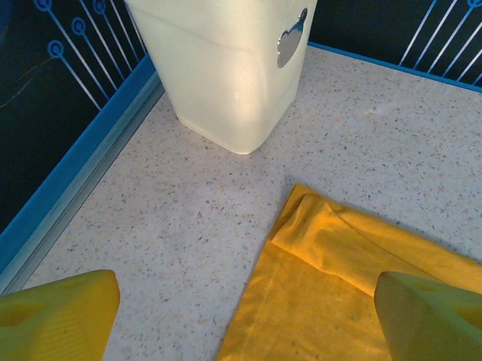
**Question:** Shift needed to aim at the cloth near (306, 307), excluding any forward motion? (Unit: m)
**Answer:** Right by 0.055 meters, down by 0.145 meters

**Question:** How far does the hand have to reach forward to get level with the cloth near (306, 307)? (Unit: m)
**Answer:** 0.112 meters

